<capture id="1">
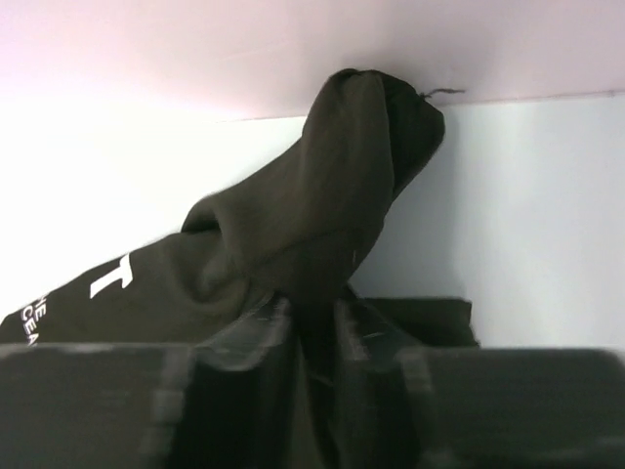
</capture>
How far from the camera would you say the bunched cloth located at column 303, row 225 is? 5.5 inches or so.
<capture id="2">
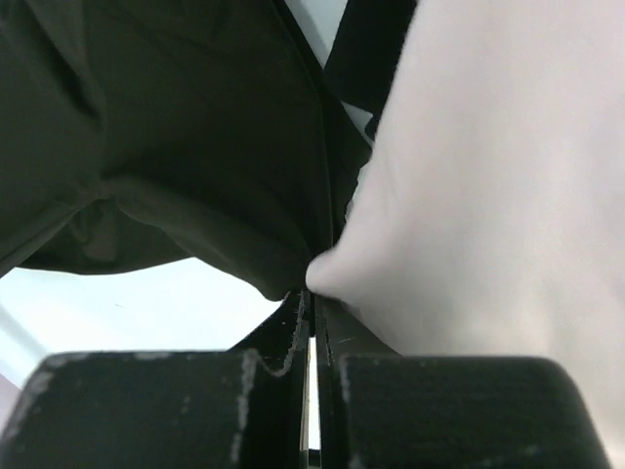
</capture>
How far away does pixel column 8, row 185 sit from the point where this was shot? Pixel column 8, row 185 sits about 11.0 inches away.
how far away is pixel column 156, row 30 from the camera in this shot I'd estimate 7.3 inches.
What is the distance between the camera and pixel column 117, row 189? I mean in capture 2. It's about 9.6 inches away.
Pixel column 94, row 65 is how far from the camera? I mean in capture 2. I'd estimate 7.8 inches.
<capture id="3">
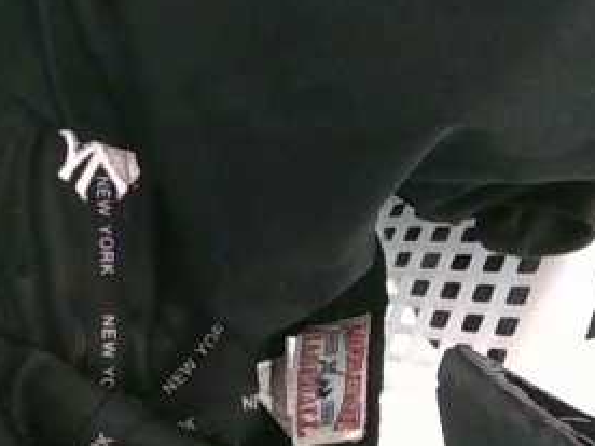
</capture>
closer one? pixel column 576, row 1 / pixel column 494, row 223 Pixel column 576, row 1 is closest.
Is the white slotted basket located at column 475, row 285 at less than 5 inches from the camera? nope
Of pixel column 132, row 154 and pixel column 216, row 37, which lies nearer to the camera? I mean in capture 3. That's pixel column 216, row 37.
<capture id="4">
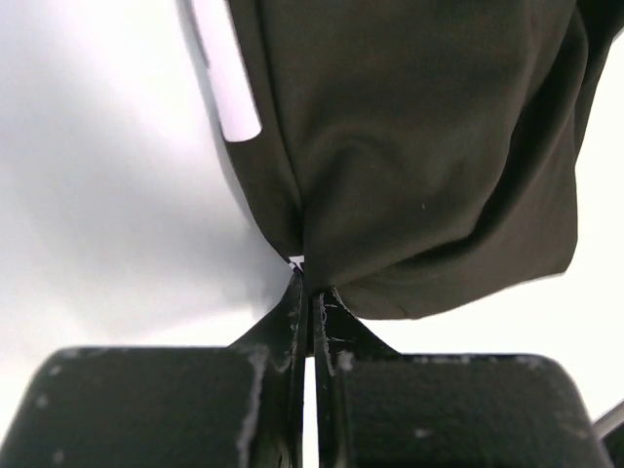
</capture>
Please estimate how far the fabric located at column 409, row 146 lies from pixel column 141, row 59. Roughly 3.2 inches.
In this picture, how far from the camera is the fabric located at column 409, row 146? Roughly 4.9 inches.
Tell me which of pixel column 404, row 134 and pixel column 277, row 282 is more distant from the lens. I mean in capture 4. Pixel column 277, row 282, it's more distant.
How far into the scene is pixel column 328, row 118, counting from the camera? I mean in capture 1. Roughly 6.2 inches from the viewpoint.
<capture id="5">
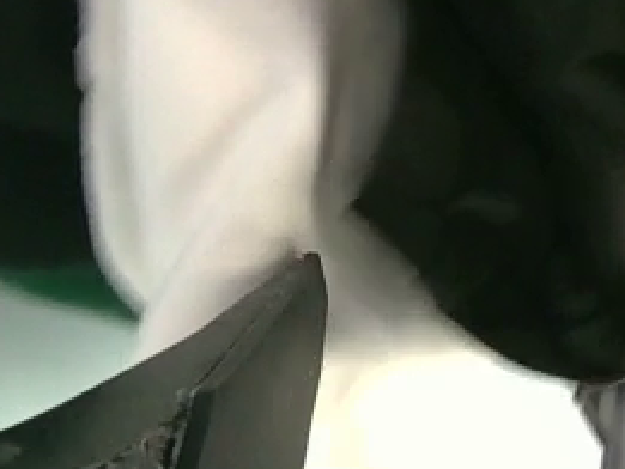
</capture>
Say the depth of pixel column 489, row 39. Approximately 5.2 inches.
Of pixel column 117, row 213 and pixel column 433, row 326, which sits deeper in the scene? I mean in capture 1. Pixel column 117, row 213 is further.
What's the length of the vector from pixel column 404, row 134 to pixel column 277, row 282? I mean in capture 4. Just about 2.7 inches.
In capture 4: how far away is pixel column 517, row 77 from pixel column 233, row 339 It's about 5.3 inches.
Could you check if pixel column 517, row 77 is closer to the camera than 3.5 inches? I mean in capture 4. nope
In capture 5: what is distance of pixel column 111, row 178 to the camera Depth: 6.0 inches.
